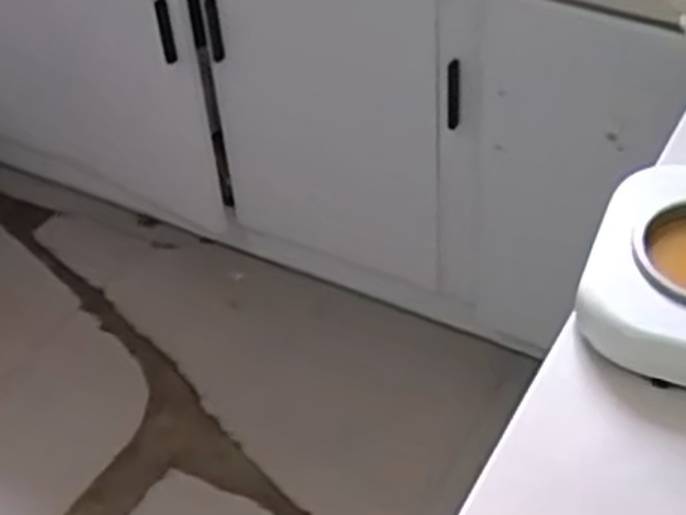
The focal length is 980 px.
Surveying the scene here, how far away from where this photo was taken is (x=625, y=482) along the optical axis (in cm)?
65.1

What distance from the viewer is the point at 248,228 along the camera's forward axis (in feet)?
6.297

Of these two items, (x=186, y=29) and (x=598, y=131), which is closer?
(x=598, y=131)

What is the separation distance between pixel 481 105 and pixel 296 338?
60.9 cm

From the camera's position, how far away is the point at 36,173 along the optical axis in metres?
2.204

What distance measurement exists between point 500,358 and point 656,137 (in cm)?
61.9

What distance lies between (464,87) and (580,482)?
85.0 centimetres

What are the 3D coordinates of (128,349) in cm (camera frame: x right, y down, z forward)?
(-38.8, 16.5, 187.3)

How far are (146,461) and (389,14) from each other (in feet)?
2.727

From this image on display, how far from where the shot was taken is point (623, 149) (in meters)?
1.324

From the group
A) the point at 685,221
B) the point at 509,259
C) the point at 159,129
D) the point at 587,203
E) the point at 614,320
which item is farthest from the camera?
the point at 159,129

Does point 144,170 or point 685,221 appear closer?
point 685,221

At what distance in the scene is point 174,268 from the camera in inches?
78.20

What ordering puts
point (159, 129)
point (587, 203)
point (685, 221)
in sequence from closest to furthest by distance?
point (685, 221), point (587, 203), point (159, 129)

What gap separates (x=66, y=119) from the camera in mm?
2007

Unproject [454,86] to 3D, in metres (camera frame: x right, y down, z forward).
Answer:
(0.163, -0.252, 1.420)

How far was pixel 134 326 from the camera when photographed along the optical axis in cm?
188.6

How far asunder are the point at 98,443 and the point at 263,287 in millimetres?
391

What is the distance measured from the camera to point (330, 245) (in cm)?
183.3

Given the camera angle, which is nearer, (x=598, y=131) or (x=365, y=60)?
(x=598, y=131)

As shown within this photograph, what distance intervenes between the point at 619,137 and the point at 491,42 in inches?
8.68

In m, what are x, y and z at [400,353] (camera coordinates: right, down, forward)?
(0.107, 0.175, 1.810)

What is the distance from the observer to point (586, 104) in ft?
4.284
